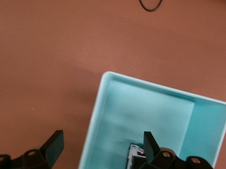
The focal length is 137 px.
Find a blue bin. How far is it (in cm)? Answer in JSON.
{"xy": [106, 116], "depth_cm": 35.3}
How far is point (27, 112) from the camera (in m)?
0.362
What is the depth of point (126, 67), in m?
0.349
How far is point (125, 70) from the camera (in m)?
0.349
